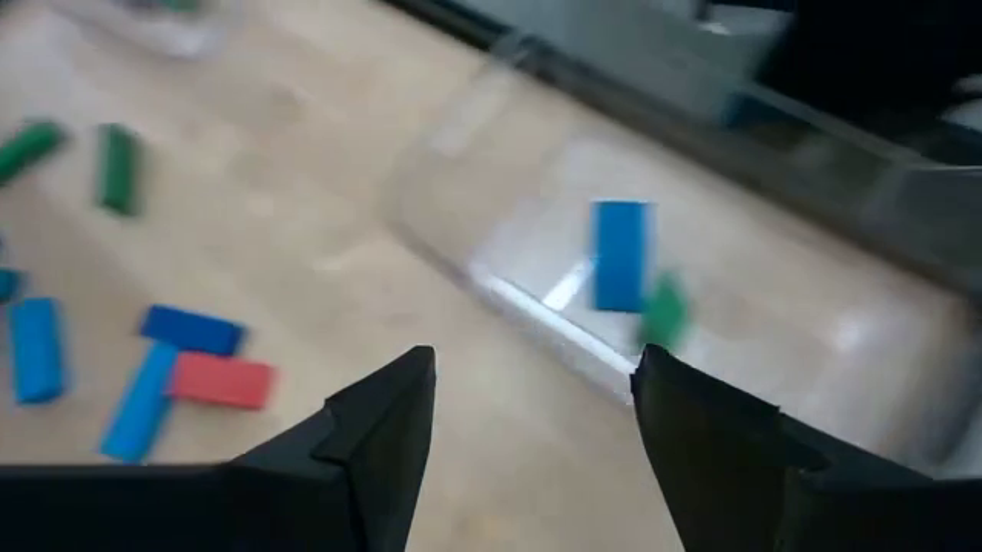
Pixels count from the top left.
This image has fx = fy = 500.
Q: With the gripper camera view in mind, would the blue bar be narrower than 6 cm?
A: yes
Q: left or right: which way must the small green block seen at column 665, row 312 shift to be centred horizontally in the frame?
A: left
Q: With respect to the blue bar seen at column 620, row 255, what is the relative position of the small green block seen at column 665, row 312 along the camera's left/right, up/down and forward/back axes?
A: 2.6 cm to the right, then 3.4 cm down, then 0.3 cm back
